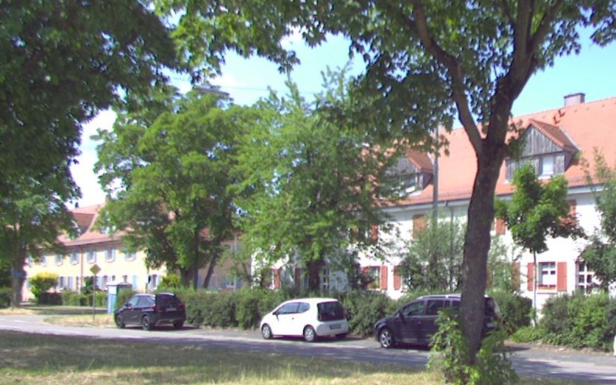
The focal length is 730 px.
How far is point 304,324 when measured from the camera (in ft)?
83.7

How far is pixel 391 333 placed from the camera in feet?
73.4

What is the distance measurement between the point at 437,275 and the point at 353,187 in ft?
18.1

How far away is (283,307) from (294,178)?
518 centimetres

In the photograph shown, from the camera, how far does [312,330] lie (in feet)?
82.8

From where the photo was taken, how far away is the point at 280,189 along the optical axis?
2928 centimetres

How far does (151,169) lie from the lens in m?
41.3

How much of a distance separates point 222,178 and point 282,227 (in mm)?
9513

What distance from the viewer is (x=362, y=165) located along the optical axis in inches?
1218

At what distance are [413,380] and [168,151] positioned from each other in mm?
29340

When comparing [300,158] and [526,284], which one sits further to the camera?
[300,158]

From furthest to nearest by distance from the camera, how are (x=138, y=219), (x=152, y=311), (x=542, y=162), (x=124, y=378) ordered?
(x=138, y=219) > (x=542, y=162) > (x=152, y=311) > (x=124, y=378)

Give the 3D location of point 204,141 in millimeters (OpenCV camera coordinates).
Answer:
(-5387, -2547, 40727)

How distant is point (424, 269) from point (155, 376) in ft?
55.8

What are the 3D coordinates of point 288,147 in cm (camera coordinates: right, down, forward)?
(-66, -163, 2856)

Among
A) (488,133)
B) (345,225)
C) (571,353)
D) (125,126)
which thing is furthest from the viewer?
(125,126)

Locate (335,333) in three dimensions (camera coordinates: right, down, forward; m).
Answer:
(0.95, 4.78, 25.41)

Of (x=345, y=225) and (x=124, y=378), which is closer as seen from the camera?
(x=124, y=378)

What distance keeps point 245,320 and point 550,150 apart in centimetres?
1657

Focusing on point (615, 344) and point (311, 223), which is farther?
point (311, 223)

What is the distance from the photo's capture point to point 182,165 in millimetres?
36223

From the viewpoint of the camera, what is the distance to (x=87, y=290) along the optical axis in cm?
7449

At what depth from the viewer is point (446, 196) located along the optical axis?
129 feet
